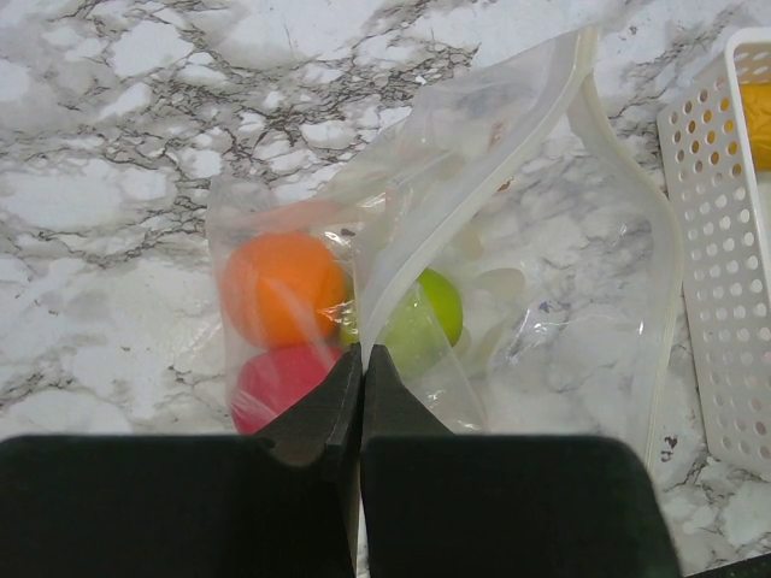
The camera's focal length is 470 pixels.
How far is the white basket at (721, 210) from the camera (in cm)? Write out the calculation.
Physical span ≈ 27.1 cm
Edges: (714, 62), (714, 454)
Apparent span = 454 - 62 = 392 px
Depth = focal length · physical span / apparent span = 470 · 27.1 / 392 = 32.5 cm
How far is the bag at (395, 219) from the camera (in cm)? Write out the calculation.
Physical span ≈ 35.3 cm
Edges: (211, 201), (681, 247)
Apparent span = √((681 - 211)² + (247 - 201)²) = 472 px
Depth = focal length · physical span / apparent span = 470 · 35.3 / 472 = 35.2 cm
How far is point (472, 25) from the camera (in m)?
0.37
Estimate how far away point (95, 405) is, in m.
0.31
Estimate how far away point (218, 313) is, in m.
0.33
